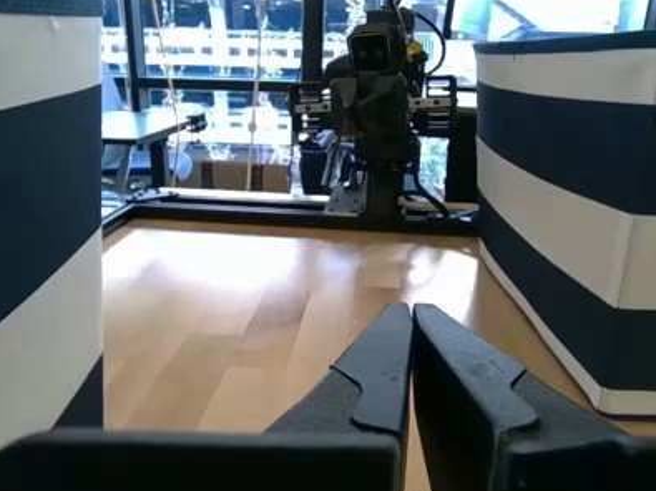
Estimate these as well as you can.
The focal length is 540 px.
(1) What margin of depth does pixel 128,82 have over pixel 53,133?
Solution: 3.157 m
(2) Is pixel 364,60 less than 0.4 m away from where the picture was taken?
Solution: no
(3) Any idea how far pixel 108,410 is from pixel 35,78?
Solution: 0.271 m
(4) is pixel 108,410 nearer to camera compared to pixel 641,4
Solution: yes
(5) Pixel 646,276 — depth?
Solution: 0.342 m
